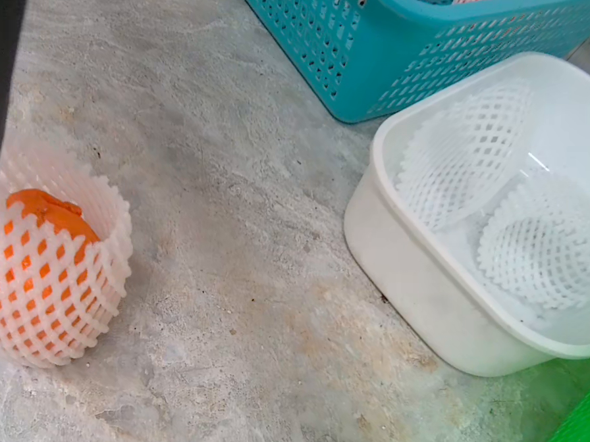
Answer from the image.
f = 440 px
Question: For this image, is the point at (77, 72) less than 100 mm away from the camera? Return a boolean.
Answer: false

Question: Can you tell how far the point at (306, 381) is from the camera?
Answer: around 252 mm

Question: what depth is the point at (283, 102) at
Answer: around 388 mm

Question: Distance of the point at (404, 154) from the lens?
Answer: around 317 mm

Question: What's the 3D distance the point at (72, 87) to the point at (306, 381)?
Answer: around 255 mm

